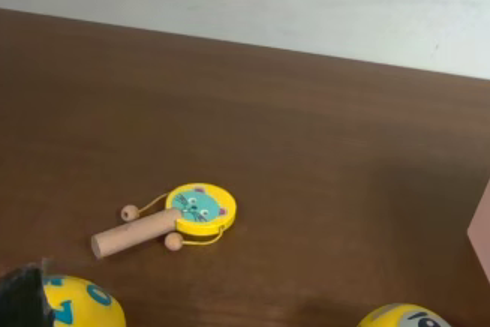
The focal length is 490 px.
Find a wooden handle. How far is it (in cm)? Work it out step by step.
Location: (131, 234)
Edge pixels: (94, 248), (180, 216)
Size in the image = sqrt((180 - 94)^2 + (248 - 216)^2) = 92 px
Real size ≈ 5.7 cm
Distance = focal length * real size / size in the image = 490 * 5.7 / 92 = 30.4 cm
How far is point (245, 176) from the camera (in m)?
0.395
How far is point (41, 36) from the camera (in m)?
0.574
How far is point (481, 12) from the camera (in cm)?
58.0
